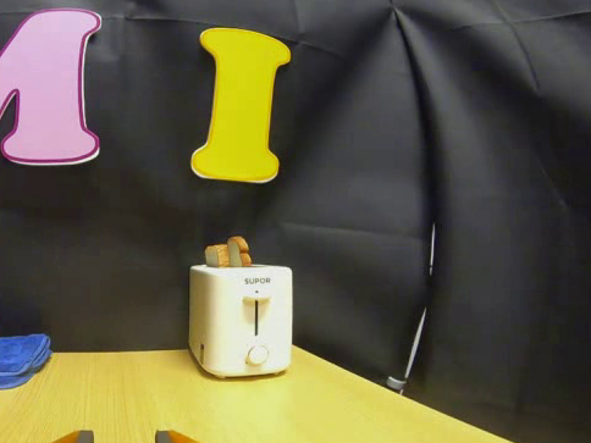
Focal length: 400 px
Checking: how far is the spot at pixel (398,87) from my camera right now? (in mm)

Maybe 696 mm.

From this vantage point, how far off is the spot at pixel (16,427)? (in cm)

It's roughly 25.8 cm from the lens.

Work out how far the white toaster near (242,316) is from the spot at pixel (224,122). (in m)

Roughly 0.357 m.

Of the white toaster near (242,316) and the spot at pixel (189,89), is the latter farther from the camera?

yep

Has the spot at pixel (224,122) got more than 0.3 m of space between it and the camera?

yep

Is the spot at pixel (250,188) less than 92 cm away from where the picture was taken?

yep

